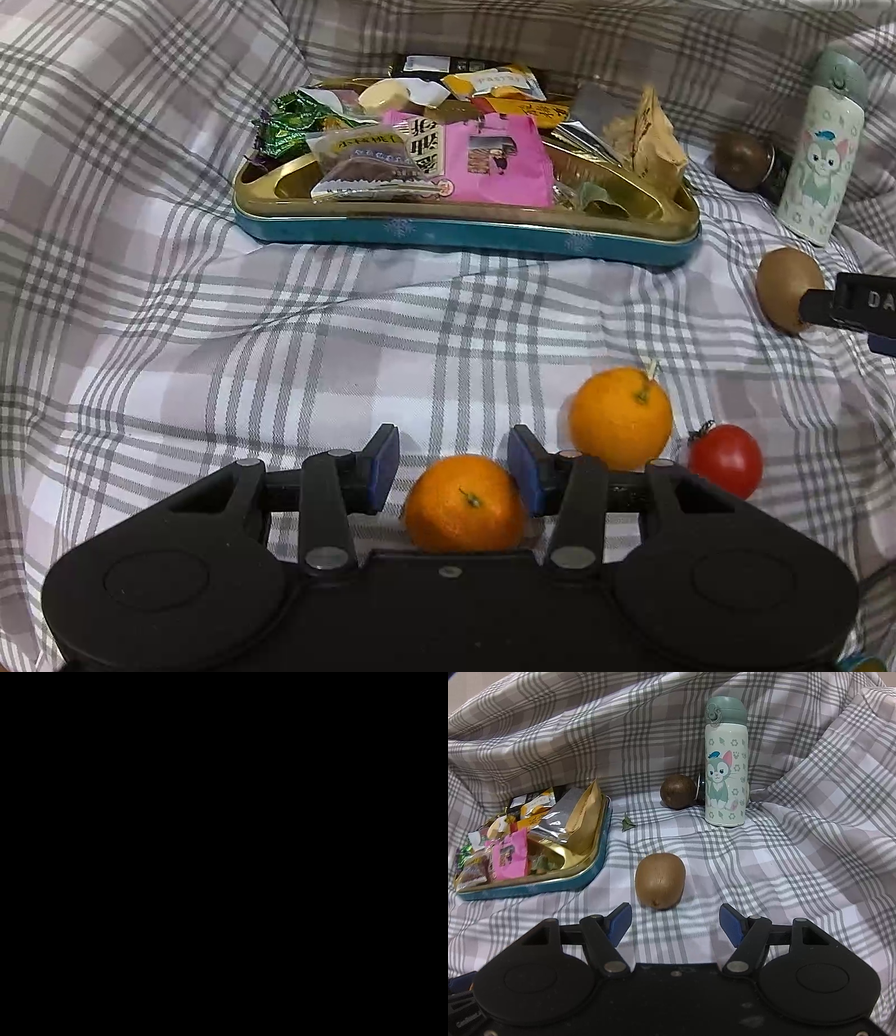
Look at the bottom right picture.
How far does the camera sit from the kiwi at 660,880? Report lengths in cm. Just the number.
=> 19.4
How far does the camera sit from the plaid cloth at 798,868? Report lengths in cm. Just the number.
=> 24.6
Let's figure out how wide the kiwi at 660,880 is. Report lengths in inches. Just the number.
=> 1.9
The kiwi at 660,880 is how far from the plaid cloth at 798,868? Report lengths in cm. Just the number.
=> 18.4
